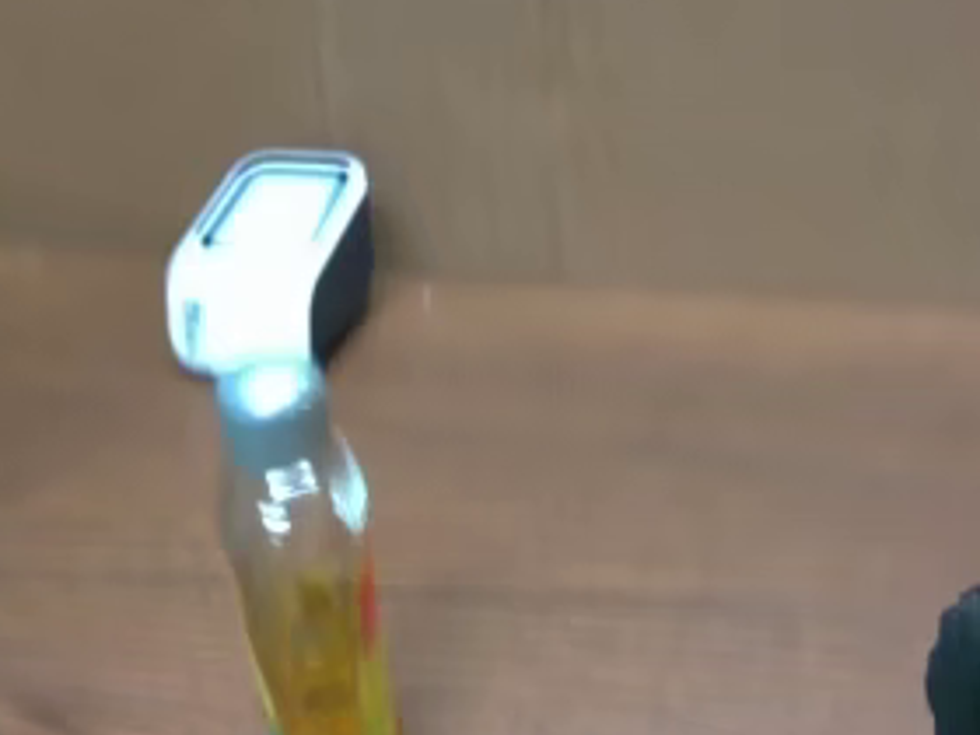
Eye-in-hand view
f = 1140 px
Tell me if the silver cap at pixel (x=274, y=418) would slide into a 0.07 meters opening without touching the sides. yep
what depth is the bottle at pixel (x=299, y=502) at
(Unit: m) 0.323
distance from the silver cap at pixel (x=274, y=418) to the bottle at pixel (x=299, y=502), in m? 0.027
